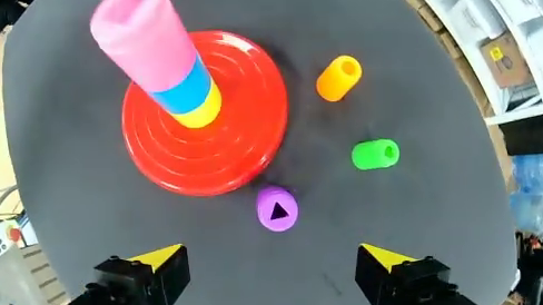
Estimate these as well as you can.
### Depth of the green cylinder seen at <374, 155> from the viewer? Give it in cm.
The depth is 19.9 cm.

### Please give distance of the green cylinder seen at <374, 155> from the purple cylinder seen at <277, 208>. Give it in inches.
I'd say 3.9 in.

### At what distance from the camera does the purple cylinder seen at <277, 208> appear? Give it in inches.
The purple cylinder seen at <277, 208> sits about 7.1 in away.

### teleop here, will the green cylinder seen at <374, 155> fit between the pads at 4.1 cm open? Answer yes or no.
Yes

